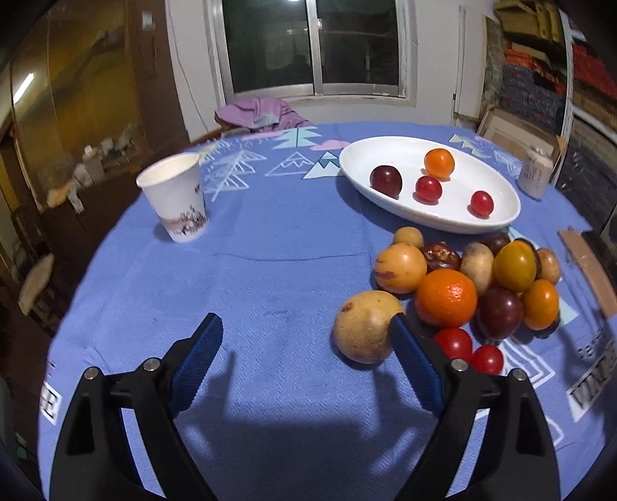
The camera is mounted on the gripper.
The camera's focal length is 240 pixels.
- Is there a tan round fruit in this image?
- Yes
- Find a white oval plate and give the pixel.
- x=423, y=222
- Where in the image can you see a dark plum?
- x=385, y=180
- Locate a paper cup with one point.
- x=177, y=200
